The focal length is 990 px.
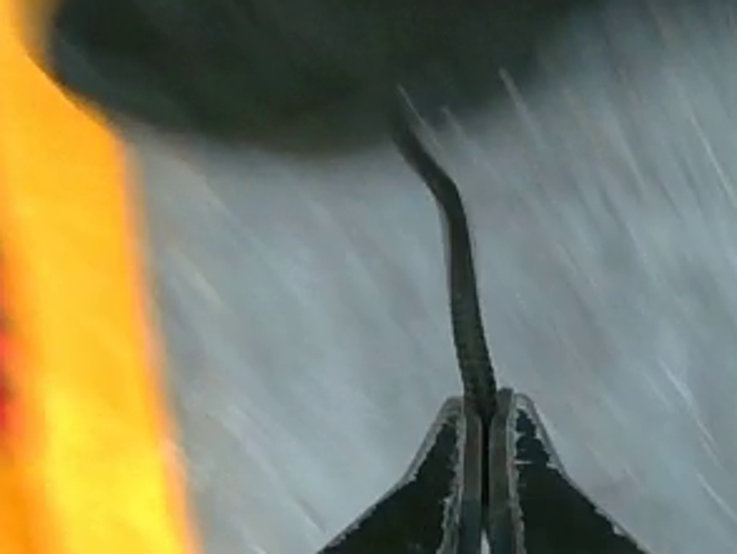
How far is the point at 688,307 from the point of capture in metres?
0.29

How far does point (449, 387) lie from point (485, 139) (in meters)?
0.08

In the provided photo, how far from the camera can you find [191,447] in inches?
15.12

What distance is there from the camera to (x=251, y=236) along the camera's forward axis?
367 mm

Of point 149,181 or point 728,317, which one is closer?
point 728,317

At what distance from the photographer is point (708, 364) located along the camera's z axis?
29.1 cm

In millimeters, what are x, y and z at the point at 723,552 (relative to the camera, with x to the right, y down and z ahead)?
(110, 86, 292)

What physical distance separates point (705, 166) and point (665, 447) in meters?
0.09

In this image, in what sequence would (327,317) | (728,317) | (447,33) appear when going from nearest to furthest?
(447,33) < (728,317) < (327,317)

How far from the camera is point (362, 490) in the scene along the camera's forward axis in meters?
0.35

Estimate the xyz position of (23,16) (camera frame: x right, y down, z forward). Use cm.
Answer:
(-11.9, -9.1, 36.4)

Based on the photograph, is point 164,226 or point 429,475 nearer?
point 429,475

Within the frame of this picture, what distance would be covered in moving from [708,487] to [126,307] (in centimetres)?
22.0

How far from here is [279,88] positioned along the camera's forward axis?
287mm

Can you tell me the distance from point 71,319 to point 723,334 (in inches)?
9.12

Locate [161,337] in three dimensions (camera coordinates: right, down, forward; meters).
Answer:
(-0.077, 0.023, 0.387)

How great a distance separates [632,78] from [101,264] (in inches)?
8.09

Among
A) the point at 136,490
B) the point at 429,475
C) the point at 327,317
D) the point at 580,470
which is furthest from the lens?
the point at 136,490

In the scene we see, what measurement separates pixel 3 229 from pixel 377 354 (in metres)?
0.14

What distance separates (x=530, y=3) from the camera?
242 mm

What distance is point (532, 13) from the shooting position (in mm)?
245

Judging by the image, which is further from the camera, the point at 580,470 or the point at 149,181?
the point at 149,181

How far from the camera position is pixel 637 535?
305 millimetres
